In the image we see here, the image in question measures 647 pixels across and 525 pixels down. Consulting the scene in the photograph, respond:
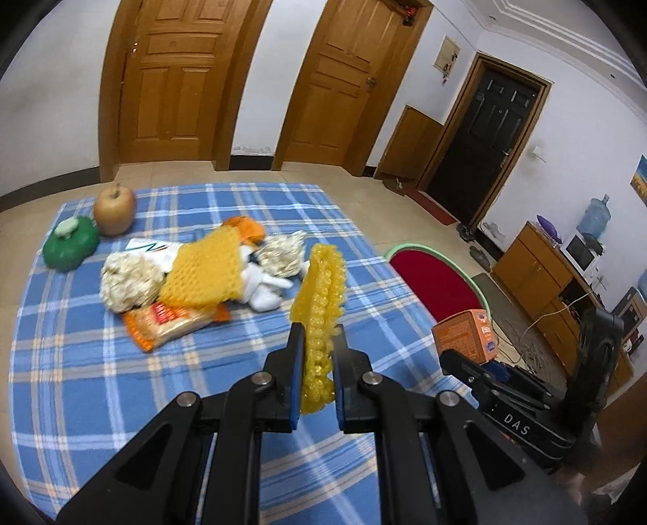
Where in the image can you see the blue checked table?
[121, 384]

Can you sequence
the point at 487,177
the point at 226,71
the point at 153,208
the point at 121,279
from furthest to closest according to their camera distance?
the point at 487,177 > the point at 226,71 > the point at 153,208 > the point at 121,279

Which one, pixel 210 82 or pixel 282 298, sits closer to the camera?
pixel 282 298

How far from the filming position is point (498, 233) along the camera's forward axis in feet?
6.805

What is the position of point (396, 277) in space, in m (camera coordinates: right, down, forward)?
(0.119, 0.017, 0.375)

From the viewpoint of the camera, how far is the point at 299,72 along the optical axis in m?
1.349

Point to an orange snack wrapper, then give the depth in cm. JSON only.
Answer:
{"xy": [169, 323], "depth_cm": 18.8}

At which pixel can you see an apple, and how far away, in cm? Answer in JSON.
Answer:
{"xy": [114, 206], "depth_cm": 22.6}

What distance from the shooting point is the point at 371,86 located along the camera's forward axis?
1863 mm

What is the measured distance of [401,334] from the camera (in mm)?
291

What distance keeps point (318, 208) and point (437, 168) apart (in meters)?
2.884

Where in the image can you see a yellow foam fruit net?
[321,295]

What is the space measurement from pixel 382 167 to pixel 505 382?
102.43 inches

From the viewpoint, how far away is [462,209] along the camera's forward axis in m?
2.468

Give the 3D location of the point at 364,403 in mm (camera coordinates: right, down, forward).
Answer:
(13, 42, 68)

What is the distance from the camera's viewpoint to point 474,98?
2.000 meters

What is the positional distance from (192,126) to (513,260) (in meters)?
2.693

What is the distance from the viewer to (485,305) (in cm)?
41.5

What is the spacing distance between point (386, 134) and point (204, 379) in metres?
2.542

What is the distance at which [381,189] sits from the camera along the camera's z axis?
7.659ft

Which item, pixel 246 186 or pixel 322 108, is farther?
pixel 322 108
